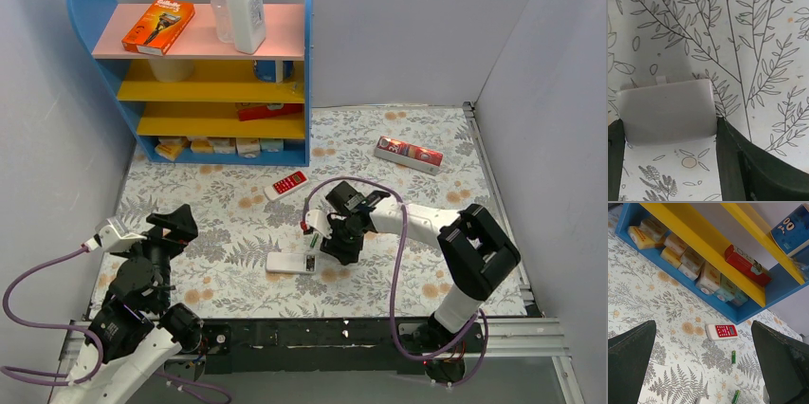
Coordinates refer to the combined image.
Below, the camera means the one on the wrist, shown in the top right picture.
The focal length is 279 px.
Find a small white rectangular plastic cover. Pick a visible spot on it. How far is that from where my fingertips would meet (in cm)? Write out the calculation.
Where the fingertips would meet: pixel (671, 125), depth: about 14.9 cm
Small white rectangular plastic cover: pixel (668, 107), depth: about 14.1 cm
Ahead = object depth - fingertip depth = 14.1 - 14.9 = -0.8 cm
Right of the fingertips: about -0.1 cm
Down from the fingertips: about -1.1 cm
Total distance = sqrt(ahead^2 + right^2 + down^2) = sqrt((-0.8)^2 + (-0.1)^2 + (-1.1)^2) = 1.4 cm
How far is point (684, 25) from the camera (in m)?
0.127
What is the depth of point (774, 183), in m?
0.067
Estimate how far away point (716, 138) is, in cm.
15.5
